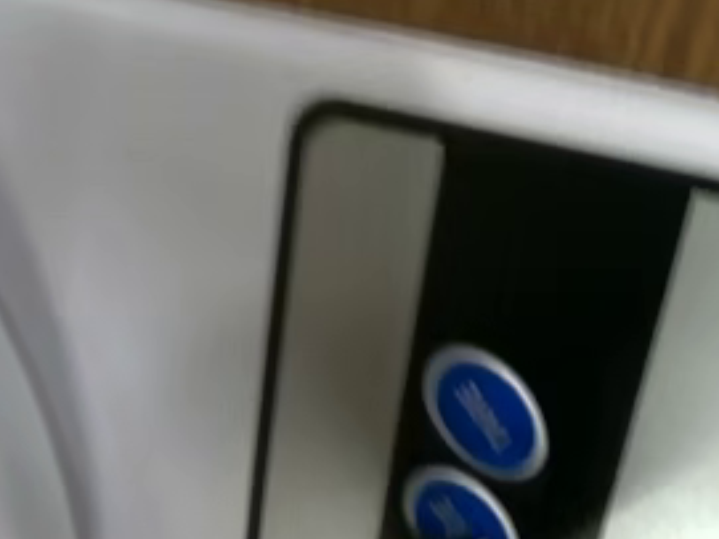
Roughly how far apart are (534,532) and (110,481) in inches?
2.00

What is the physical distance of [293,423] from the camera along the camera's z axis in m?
0.096

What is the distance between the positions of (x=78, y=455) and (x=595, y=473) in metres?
0.061

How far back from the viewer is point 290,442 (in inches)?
3.81

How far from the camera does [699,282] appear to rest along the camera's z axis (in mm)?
77

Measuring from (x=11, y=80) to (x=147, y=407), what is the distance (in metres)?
0.039

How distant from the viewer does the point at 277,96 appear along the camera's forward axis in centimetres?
8.7

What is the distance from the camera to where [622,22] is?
91 mm

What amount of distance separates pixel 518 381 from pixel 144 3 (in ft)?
0.177

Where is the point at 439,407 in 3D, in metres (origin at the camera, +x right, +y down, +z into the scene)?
(0.008, 0.014, 0.089)

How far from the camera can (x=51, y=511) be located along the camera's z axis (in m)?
0.102

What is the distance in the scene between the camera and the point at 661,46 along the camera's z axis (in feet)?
0.293

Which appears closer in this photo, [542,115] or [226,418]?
[542,115]

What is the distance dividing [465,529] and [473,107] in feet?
0.148

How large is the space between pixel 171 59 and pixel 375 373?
0.038 m

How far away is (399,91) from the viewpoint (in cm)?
8.2

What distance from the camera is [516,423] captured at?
87mm

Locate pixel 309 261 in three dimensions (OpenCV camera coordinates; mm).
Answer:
(-5, -1, 90)

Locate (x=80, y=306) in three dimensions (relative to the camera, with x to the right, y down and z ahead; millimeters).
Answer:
(-31, 4, 102)

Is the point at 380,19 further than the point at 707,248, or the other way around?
the point at 380,19
